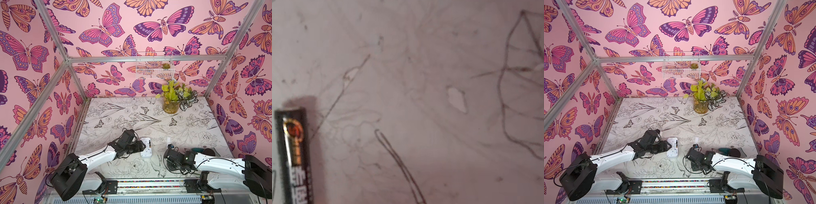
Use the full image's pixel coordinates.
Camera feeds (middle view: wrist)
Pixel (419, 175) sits 0.097 m from the camera.
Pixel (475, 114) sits 0.100 m from the camera.
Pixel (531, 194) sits 0.108 m from the camera.
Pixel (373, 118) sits 0.091 m from the camera.
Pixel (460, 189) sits 0.101 m from the camera.
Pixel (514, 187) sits 0.106 m from the camera.
